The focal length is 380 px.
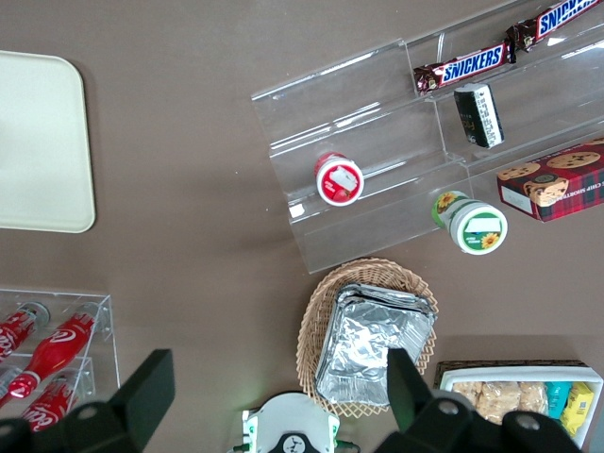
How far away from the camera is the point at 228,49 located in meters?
0.515

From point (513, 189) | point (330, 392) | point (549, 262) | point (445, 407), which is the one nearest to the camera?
point (445, 407)

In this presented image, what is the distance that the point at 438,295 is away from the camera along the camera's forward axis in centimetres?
65.2

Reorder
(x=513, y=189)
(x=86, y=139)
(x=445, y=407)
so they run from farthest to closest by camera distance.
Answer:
1. (x=86, y=139)
2. (x=513, y=189)
3. (x=445, y=407)

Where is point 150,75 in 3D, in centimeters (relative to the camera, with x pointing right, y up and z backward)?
(-21.8, 20.5, -52.1)

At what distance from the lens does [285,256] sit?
2.033ft

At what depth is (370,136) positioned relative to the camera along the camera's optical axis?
0.562 metres

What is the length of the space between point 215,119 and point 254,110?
5.8cm

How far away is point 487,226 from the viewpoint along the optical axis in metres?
0.377

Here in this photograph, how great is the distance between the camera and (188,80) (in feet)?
1.725

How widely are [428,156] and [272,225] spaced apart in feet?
0.875

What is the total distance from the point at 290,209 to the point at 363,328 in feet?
0.702

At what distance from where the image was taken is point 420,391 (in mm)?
110

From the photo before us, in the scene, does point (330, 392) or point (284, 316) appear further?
point (284, 316)

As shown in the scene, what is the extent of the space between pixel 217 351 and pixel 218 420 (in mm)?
151

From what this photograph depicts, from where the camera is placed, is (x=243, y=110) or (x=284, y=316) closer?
(x=243, y=110)

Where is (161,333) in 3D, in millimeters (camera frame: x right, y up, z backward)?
(-253, -191, -651)

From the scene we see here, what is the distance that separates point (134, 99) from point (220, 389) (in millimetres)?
512

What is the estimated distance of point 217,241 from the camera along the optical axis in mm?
605

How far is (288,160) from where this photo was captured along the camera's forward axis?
562mm

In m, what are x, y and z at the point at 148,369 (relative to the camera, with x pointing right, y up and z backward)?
(-0.052, -0.048, -0.123)

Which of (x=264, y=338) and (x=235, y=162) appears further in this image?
(x=264, y=338)

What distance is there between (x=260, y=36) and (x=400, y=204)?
299mm
